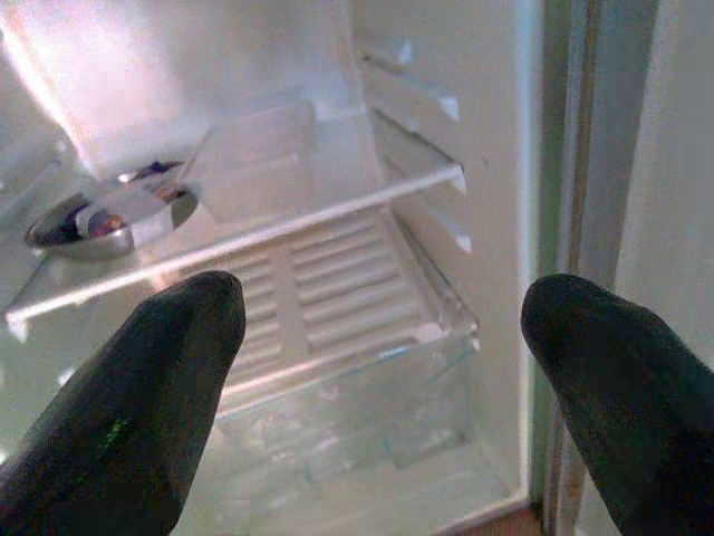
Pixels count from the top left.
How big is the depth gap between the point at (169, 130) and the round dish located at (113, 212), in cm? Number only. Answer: 17.6
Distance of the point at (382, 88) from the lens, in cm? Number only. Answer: 50.0
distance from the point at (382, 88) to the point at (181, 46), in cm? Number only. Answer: 22.9
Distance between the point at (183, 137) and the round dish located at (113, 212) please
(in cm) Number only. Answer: 21.4
